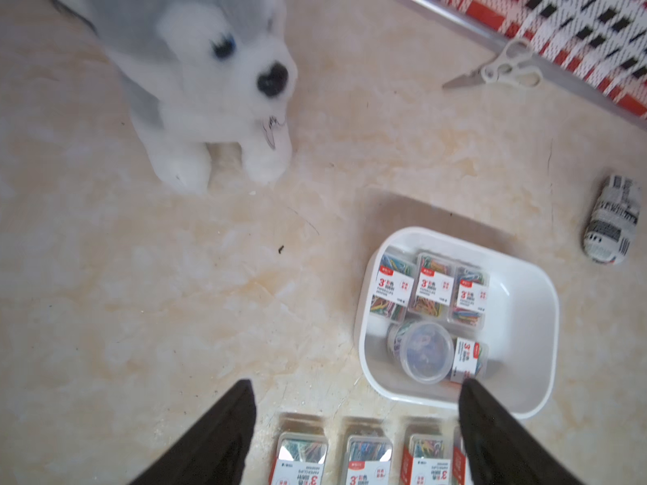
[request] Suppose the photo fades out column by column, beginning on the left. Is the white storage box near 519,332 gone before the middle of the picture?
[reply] no
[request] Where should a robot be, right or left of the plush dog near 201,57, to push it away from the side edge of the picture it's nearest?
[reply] left
